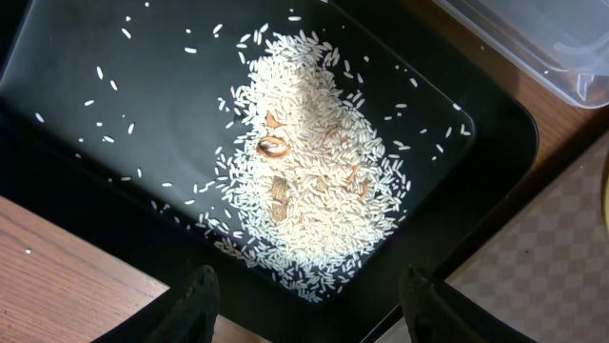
Input: Would the hand remain short of the black tray at pixel (100, 210) following a 100 mm forward move along its axis?
Output: no
Input: Where's the black tray at pixel (100, 210) relative to the claw, left or right?
Output: left
